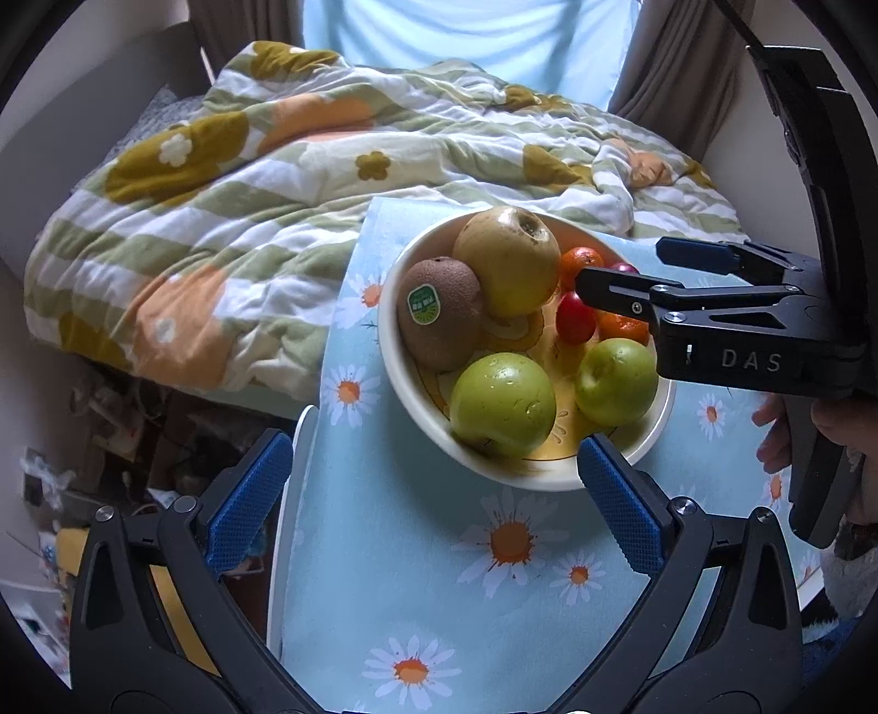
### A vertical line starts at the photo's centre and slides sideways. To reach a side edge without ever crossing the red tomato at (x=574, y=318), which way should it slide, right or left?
left

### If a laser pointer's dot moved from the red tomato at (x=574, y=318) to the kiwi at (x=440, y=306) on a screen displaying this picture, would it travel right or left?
left

